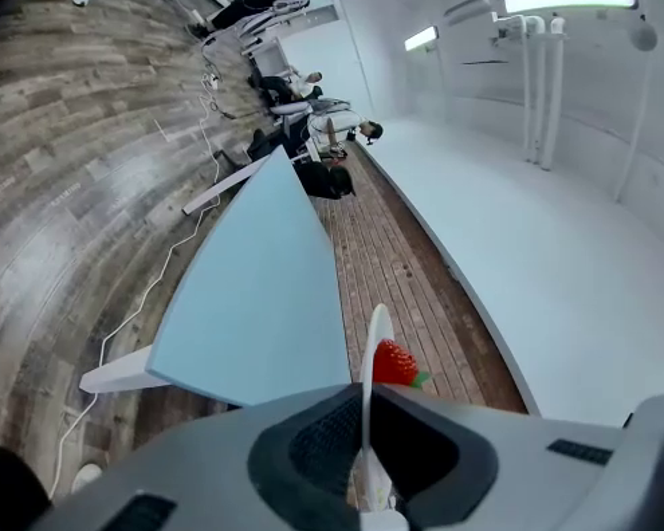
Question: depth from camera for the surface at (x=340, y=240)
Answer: 1.59 m

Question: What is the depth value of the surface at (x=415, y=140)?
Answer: 2.41 m

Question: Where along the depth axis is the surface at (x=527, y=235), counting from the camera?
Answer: 0.82 m

